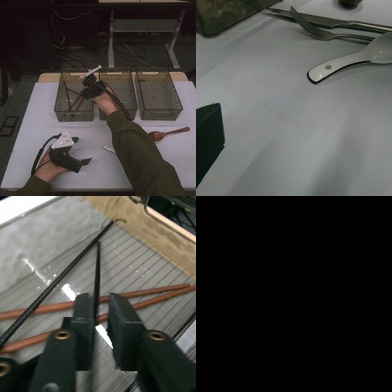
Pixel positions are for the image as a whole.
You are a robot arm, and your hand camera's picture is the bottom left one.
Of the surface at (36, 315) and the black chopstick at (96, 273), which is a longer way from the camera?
The black chopstick at (96, 273).
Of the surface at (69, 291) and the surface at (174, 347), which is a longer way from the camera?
The surface at (69, 291).
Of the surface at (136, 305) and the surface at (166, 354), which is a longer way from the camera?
The surface at (136, 305).
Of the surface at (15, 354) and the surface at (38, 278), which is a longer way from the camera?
The surface at (38, 278).
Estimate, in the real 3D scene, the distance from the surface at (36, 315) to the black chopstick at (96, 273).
85 mm.
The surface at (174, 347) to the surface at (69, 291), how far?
148 mm.
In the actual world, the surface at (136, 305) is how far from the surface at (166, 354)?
134 mm.
